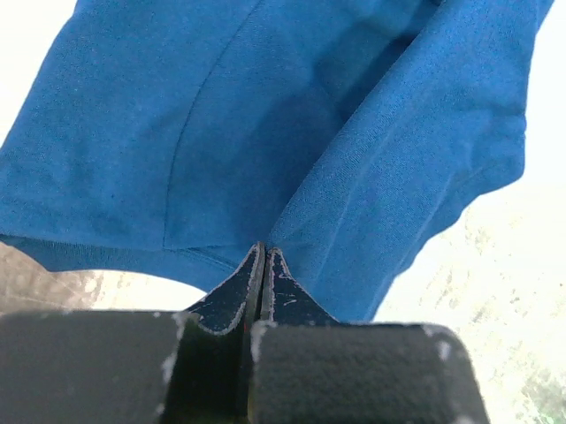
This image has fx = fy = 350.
[request] How much distance separates the camera from point (409, 108)?
[reply] 17.6 centimeters
[request] How far does point (373, 119) lie from the point of view of this shot?
[reply] 17.1 centimeters
[request] Tell me if point (525, 147) is beyond 30 centimeters from the camera. Yes or no?
[reply] no
[request] What's the 3D distance point (409, 108) to point (480, 201)?
[reply] 10.2 centimeters
